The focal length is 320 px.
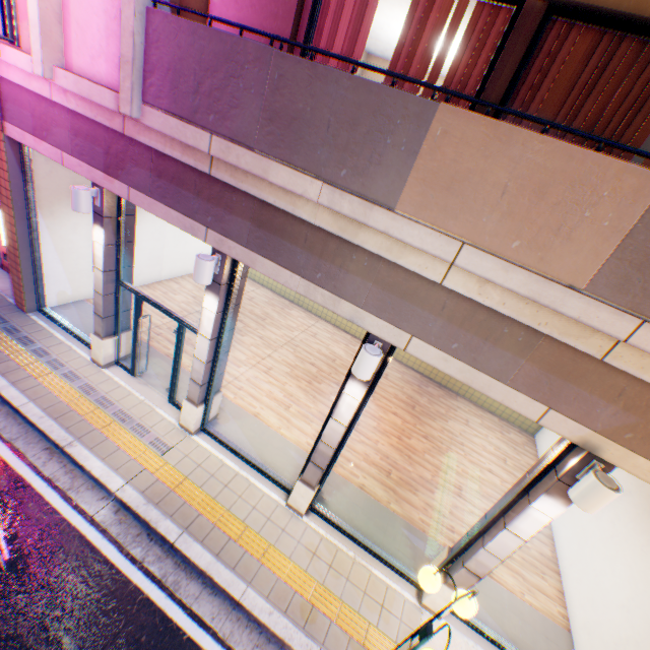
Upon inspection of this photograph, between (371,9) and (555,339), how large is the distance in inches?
197

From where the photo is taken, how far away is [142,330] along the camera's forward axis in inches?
369

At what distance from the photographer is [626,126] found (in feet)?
12.7

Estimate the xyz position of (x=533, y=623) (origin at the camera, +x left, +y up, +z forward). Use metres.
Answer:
(-3.94, -5.62, 6.13)

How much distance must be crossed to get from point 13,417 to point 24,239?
4.14 m

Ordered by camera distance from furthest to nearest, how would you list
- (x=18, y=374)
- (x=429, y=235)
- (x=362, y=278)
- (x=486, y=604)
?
(x=18, y=374) → (x=486, y=604) → (x=362, y=278) → (x=429, y=235)

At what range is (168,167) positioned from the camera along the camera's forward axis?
5.04 metres

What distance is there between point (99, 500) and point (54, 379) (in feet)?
10.1

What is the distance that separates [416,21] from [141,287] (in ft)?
34.6

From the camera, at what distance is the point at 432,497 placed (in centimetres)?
781

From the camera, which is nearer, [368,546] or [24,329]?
[368,546]

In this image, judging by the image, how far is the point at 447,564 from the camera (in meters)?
5.48

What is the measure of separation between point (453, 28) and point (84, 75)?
5525 mm

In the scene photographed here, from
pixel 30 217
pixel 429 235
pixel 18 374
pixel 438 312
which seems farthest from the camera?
pixel 30 217

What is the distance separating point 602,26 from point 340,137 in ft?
10.1

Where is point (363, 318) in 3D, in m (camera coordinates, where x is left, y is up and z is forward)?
(-0.52, 0.09, 4.45)

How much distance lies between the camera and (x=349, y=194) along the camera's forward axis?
379 cm

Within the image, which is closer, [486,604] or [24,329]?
[486,604]

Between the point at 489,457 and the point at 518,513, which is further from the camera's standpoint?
the point at 489,457

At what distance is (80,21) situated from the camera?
4.82 meters

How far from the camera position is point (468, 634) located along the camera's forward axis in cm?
562

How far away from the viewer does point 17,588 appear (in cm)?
447

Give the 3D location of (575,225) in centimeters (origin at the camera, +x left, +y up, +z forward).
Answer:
(-231, 91, 300)
